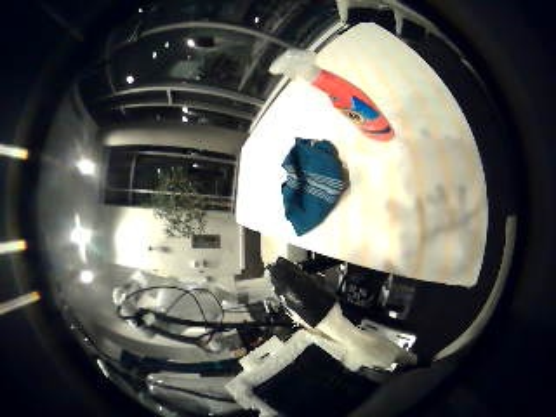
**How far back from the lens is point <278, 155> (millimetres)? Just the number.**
709

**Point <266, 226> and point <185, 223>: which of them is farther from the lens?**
point <185, 223>

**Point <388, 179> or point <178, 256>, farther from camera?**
point <178, 256>

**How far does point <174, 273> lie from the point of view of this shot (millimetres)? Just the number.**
2563

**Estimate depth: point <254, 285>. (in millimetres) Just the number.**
476

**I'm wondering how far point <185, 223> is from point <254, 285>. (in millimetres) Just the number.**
2249

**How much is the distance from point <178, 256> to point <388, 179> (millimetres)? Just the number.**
3844

